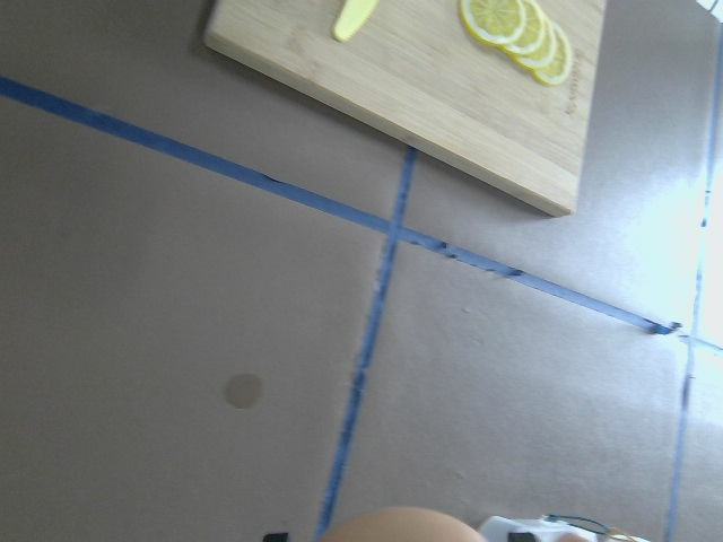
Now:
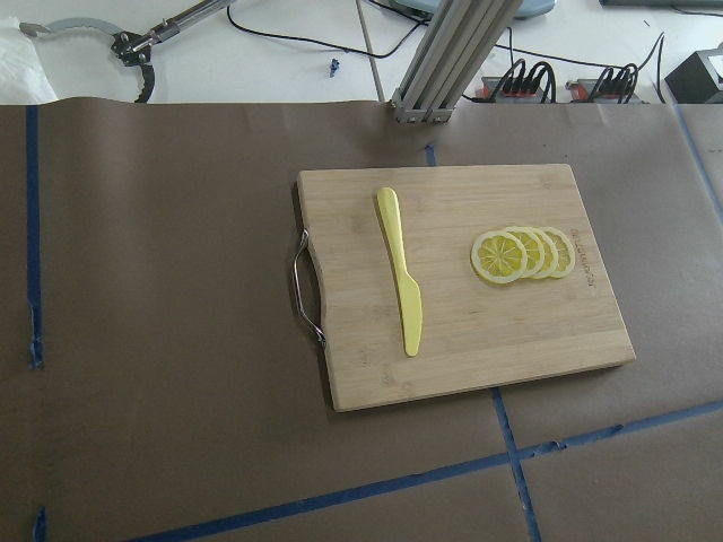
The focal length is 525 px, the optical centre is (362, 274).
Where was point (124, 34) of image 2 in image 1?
out of view
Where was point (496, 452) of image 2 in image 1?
[377, 213]
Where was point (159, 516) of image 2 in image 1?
out of view
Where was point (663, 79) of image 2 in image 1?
out of view
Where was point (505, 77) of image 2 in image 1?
out of view
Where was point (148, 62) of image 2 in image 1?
out of view
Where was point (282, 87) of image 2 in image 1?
out of view
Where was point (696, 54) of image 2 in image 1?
out of view
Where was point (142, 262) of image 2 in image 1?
out of view
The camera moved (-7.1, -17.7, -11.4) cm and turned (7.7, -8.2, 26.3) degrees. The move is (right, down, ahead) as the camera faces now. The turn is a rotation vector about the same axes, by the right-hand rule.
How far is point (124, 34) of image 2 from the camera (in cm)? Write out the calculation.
Match in image 1: out of view, so can't triangulate
Estimated depth: about 65.4 cm
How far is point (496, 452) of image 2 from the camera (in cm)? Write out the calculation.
Match in image 1: (377, 213)
Lens distortion: small
Without the rotation = (377, 213) rotated by (-7.7, 8.2, -26.3) degrees = (437, 264)
Disparity in y = 264 - 452 = -188 px
Pixels from centre = 264 - 274 = -10 px
Depth = (focal length * move down - pixels from centre * move ahead) / disparity = (525 * (-17.7) - (-10) * (-11.4)) / (-188) = (-9292.5 - 114) / (-188) = -9406.5 / (-188) = 50.0 cm
